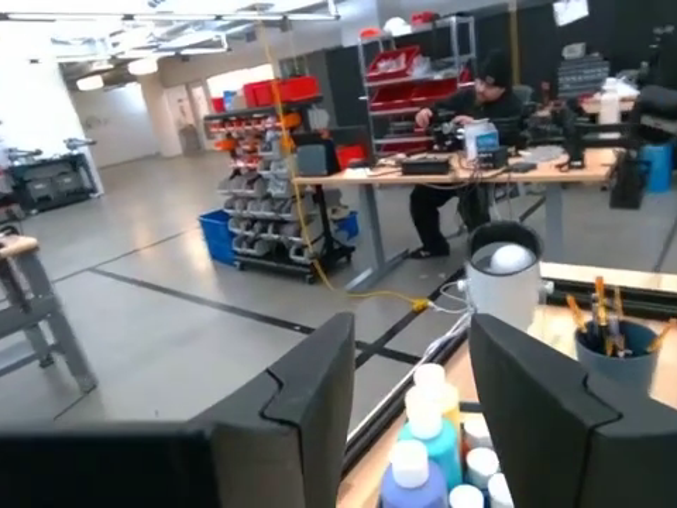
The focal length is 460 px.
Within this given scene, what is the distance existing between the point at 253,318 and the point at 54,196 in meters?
4.462

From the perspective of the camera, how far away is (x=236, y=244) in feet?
12.259

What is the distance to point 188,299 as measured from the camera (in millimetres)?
3403

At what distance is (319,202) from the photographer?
3216 mm

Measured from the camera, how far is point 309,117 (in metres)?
3.003

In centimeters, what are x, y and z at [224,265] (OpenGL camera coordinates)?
(-95.4, -10.3, -395.9)

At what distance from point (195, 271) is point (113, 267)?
104.7cm

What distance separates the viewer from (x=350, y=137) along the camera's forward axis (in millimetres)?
2942

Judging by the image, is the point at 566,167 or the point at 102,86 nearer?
the point at 566,167

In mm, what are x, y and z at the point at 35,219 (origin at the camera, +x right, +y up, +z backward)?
(-3939, 449, -6239)

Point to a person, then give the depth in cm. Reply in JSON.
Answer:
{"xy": [474, 105], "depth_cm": 279.9}

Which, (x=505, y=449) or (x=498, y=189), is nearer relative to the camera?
(x=505, y=449)

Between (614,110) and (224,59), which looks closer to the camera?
(614,110)

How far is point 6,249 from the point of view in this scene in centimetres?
213.0

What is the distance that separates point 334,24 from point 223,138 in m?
2.648

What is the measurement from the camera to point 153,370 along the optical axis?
254.2 centimetres

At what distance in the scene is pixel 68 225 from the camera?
5933 mm

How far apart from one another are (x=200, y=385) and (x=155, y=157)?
5.099 meters
